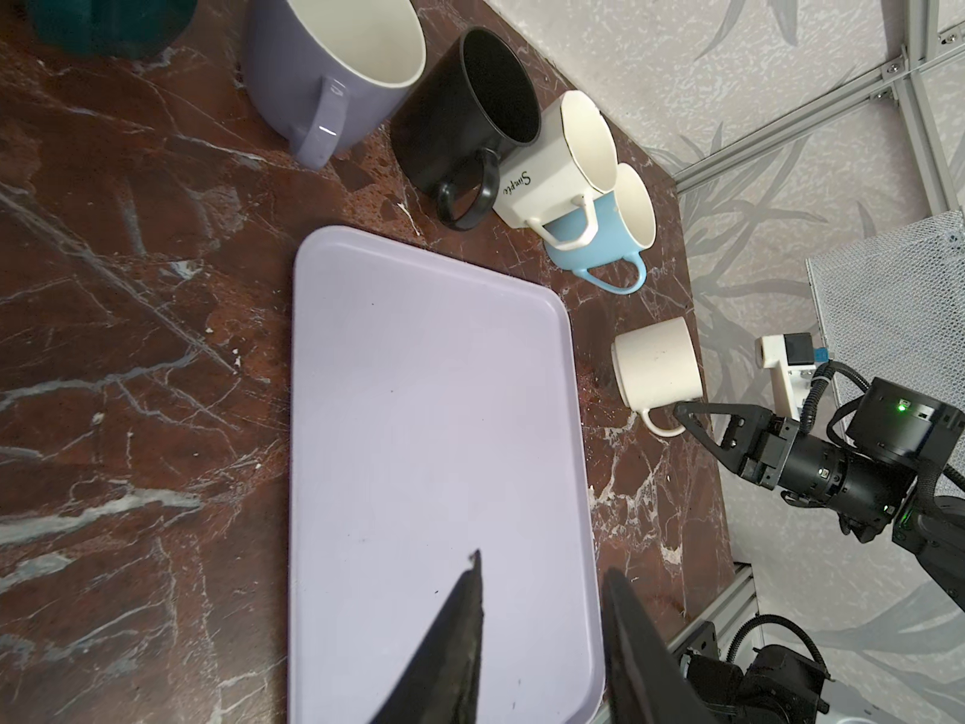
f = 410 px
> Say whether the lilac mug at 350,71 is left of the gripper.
Yes
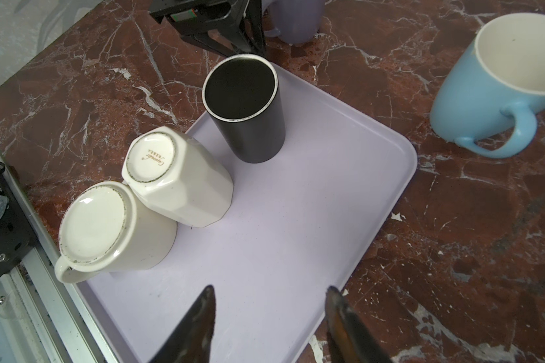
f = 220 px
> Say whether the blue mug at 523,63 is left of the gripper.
No
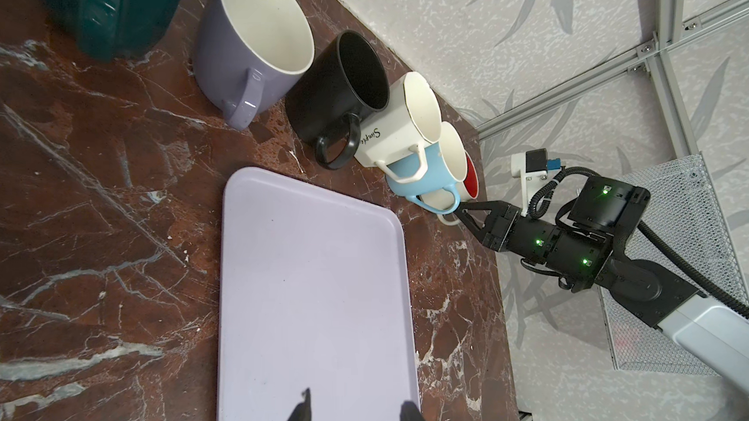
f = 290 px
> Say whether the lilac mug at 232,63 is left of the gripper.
Yes
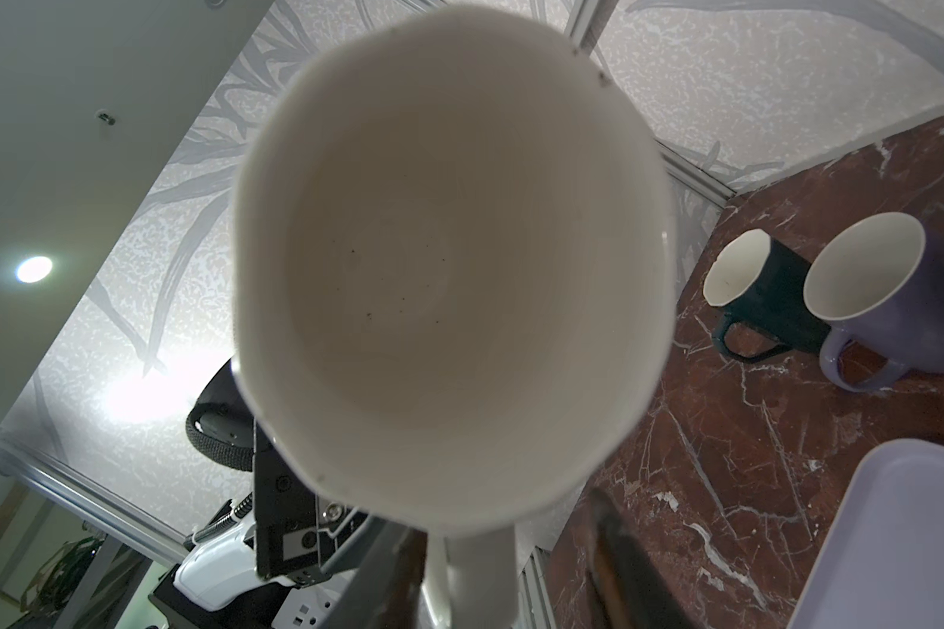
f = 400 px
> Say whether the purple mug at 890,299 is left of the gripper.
No
